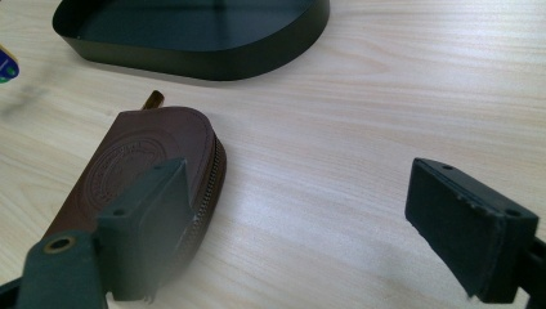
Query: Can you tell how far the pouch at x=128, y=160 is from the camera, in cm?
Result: 16.3
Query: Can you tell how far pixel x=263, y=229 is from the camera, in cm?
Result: 15.2
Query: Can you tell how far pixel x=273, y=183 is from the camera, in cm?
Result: 16.5
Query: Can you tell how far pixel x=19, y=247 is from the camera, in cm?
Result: 18.1
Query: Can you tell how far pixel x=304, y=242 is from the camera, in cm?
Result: 14.3
